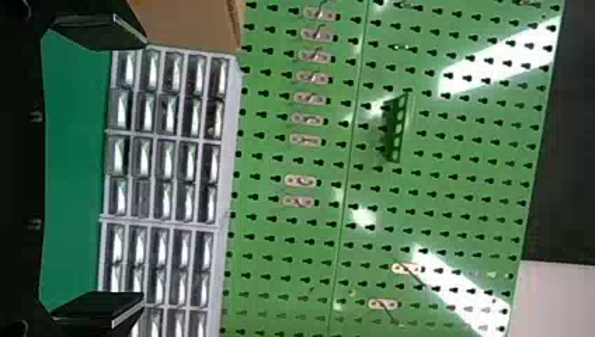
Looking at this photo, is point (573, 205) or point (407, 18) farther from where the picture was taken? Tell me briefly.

Between point (573, 205) and point (407, 18), the one lying at greater depth is point (573, 205).

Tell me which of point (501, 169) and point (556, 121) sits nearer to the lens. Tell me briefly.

For point (501, 169) versus point (556, 121), closer to the camera is point (501, 169).

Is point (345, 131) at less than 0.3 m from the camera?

no

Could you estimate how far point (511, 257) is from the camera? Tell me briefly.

Relative to the camera, point (511, 257) sits at a depth of 0.722 m.

